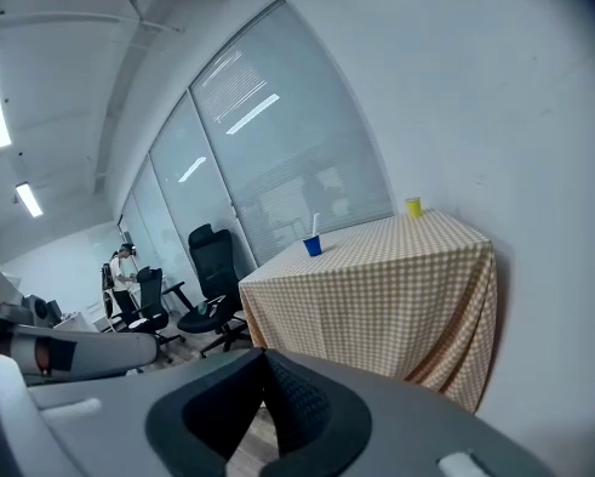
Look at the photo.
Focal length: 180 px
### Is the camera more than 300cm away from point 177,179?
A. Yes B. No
B.

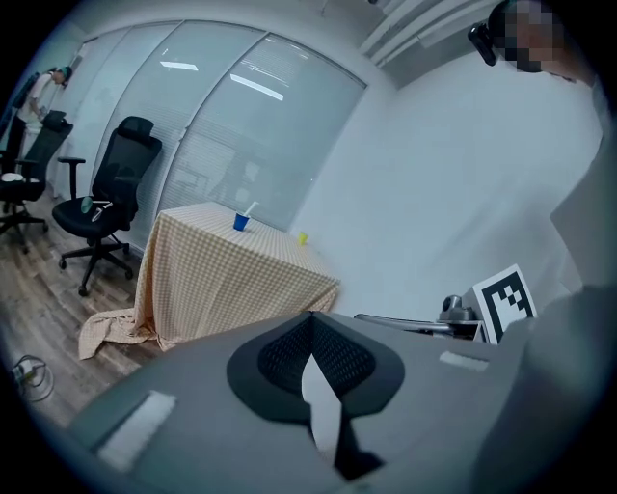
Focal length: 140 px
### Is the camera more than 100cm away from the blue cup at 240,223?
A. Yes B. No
B.

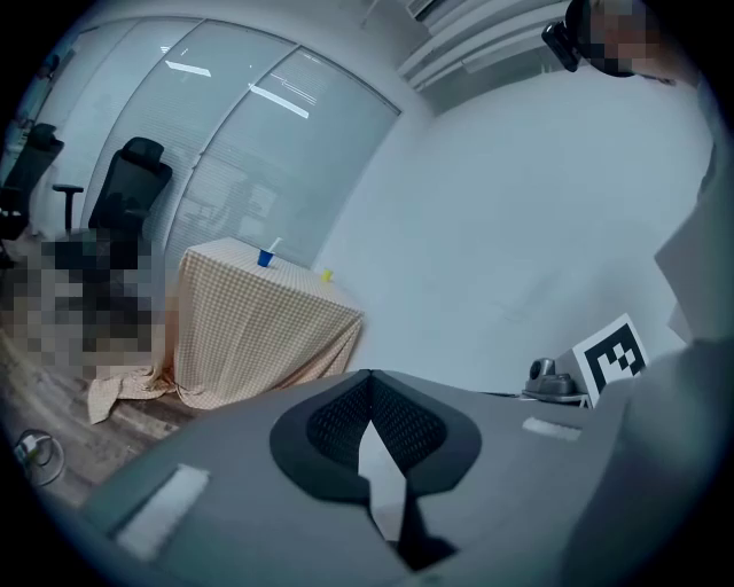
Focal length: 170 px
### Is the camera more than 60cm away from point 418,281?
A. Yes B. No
A.

